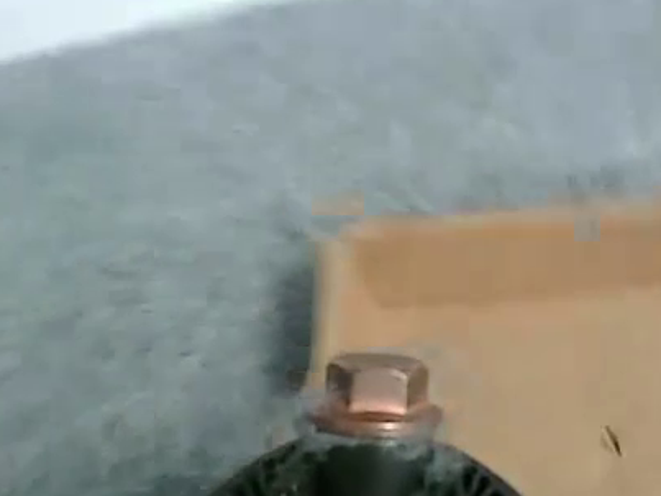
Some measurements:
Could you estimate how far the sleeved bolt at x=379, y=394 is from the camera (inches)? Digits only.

4.5

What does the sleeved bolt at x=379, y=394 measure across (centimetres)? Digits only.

1.7

